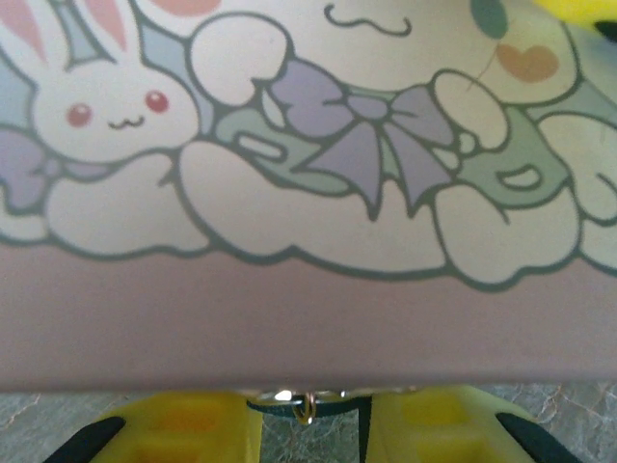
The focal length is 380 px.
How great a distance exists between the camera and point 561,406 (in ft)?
0.380

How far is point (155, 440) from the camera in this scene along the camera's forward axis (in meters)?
0.059

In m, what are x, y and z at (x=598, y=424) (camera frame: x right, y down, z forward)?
(0.091, 0.060, 0.117)

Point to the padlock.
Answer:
(271,406)

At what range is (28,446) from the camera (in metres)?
0.084

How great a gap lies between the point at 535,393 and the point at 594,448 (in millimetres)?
23

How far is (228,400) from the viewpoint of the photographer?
0.070 meters

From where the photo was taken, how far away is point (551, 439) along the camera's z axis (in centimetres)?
5.7

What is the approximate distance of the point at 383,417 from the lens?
0.209 feet

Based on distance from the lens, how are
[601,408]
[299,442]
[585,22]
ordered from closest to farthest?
[585,22] → [299,442] → [601,408]

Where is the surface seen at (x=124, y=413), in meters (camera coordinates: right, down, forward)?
(-0.032, 0.032, 0.067)

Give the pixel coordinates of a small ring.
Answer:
[304, 410]

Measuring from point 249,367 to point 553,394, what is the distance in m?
0.115

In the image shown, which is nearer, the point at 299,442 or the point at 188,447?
the point at 188,447

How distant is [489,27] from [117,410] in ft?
0.283

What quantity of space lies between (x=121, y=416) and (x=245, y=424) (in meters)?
0.022

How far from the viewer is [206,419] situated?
0.070 metres

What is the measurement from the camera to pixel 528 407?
11.3 cm

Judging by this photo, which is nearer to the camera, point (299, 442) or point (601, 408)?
point (299, 442)
